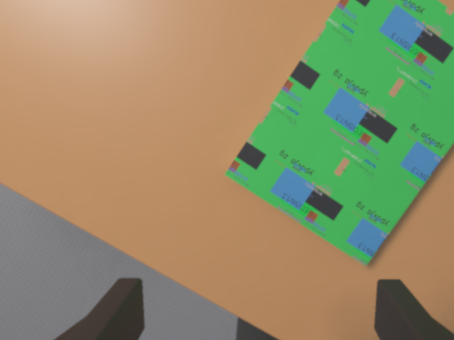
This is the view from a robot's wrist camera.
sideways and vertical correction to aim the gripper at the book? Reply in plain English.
The planar move that aligns the end effector with the book is 9.3 cm to the right and 6.1 cm up.
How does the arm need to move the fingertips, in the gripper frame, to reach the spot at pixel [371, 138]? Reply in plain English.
Using the gripper's own axes, the move from the fingertips to the spot at pixel [371, 138] is 9.5 cm to the right, 3.8 cm up and 17.6 cm forward.
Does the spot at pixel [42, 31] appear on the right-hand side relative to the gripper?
nope
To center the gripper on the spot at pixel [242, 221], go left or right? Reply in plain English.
In the photo, the spot at pixel [242, 221] is found to the left of the gripper.
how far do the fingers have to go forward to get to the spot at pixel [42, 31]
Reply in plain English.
For the fingertips to be even with the spot at pixel [42, 31], the arm must advance 18.9 cm.
